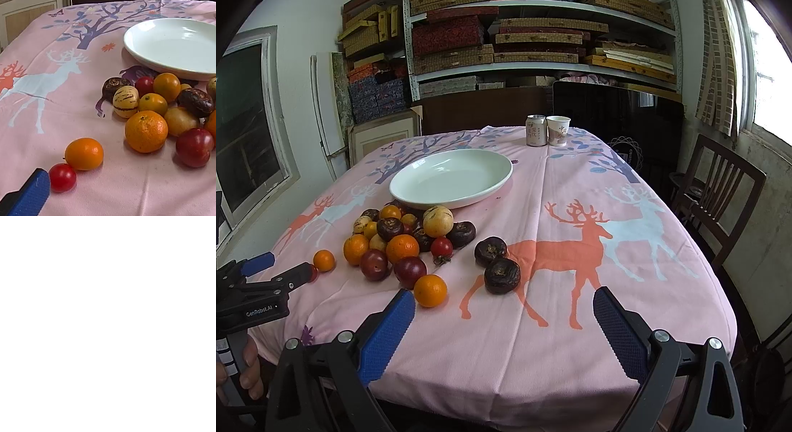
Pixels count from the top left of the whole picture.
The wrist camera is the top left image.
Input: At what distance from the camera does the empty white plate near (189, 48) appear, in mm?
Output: 400 millimetres or so.
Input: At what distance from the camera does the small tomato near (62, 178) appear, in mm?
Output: 192 millimetres or so.
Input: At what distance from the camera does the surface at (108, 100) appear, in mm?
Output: 308 millimetres or so.
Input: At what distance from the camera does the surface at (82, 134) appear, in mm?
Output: 261 millimetres or so.
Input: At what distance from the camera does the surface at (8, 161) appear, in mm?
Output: 233 millimetres or so.
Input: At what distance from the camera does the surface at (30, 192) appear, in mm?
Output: 92 millimetres or so.
